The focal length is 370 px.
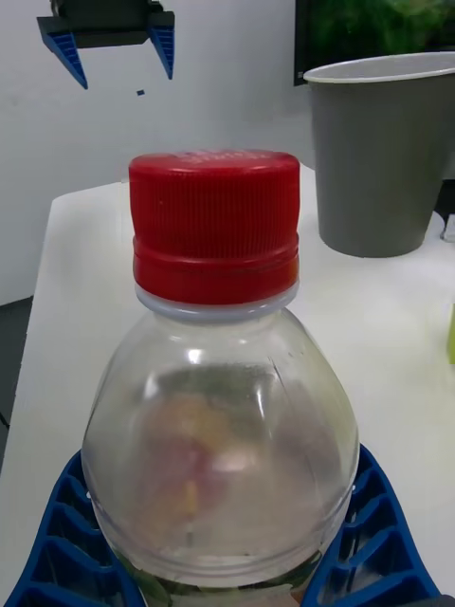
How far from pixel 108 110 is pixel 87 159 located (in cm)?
23.3

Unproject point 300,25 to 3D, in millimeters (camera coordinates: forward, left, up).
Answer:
(1361, -282, 1041)

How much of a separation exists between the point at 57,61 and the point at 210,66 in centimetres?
64.0

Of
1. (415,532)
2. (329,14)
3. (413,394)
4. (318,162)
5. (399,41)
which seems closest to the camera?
(415,532)

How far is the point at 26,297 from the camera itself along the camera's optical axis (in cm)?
193.1

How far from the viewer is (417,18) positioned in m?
1.515

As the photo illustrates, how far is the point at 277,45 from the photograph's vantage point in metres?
1.701

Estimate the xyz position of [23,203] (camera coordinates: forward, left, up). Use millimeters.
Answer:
(1690, 916, 471)

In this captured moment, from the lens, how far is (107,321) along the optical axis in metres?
0.486

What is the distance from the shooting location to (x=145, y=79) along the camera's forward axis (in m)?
1.592

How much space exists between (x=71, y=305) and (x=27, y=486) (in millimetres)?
267

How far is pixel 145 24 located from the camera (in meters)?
0.500

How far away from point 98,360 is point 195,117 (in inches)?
64.16

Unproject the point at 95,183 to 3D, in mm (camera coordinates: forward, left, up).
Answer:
(1750, 605, 580)

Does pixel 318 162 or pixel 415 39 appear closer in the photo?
pixel 318 162

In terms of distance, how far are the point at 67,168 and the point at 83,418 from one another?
5.282 ft

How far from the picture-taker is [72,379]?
1.326ft

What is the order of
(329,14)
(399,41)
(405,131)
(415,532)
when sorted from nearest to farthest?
(415,532), (405,131), (329,14), (399,41)

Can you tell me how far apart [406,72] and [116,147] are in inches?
56.86

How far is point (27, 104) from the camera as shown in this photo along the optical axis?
1.503 metres

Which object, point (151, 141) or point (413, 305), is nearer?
point (413, 305)

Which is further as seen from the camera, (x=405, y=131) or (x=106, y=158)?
(x=106, y=158)

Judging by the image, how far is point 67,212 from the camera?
32.51 inches
